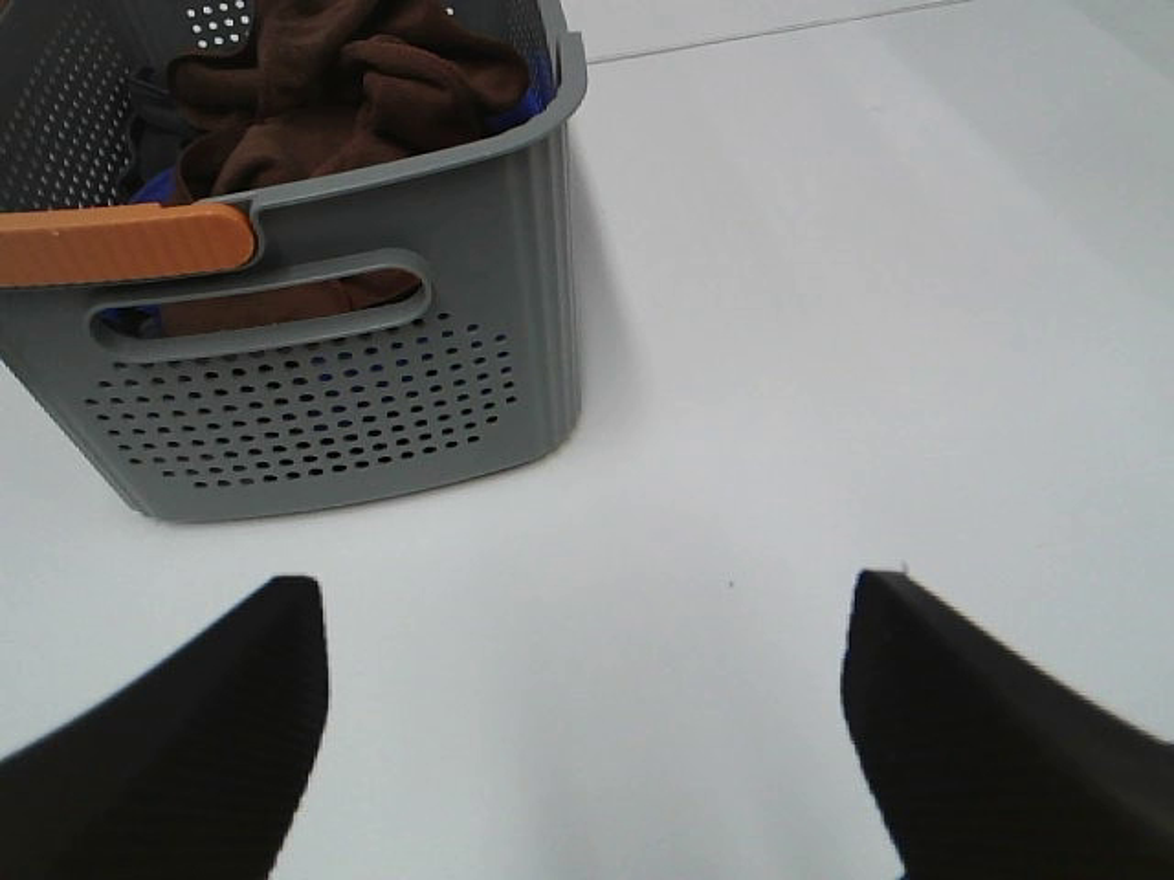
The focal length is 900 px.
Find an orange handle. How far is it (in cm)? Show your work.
Pixel: (120, 242)
Edge pixels: (124, 205), (129, 280)
Size in pixels = sqrt((129 - 124)**2 + (280 - 205)**2) = 75 px
Physical size ~ 2.4 cm
Distance from the camera = focal length * physical size / size in pixels = 900 * 2.4 / 75 = 28.8 cm
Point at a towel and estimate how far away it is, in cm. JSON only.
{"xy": [351, 101], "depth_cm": 45.6}
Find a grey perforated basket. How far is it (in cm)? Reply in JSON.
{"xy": [331, 402], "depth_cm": 37.1}
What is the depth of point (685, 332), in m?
0.507
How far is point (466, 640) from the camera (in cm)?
39.0
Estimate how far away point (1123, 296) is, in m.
0.506
